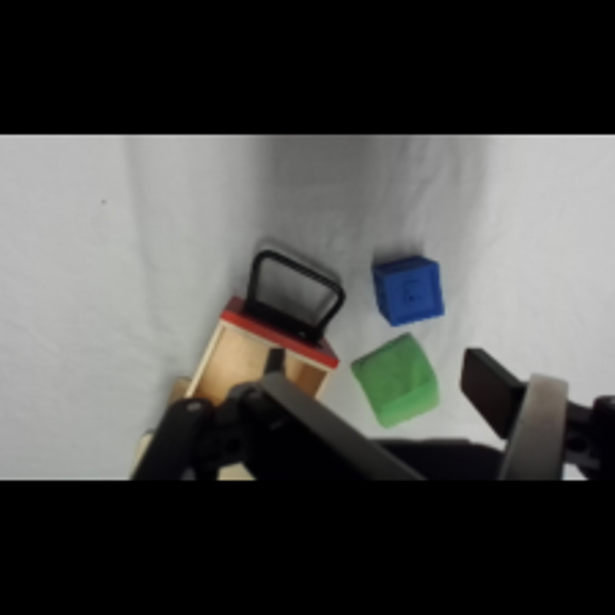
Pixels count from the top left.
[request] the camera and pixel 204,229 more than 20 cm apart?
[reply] Yes.
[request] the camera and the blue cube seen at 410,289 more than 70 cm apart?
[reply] No.
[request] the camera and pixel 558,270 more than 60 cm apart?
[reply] No.
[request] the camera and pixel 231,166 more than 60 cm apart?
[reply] No.
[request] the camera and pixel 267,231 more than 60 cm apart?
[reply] No.
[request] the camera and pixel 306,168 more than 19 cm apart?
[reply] Yes.
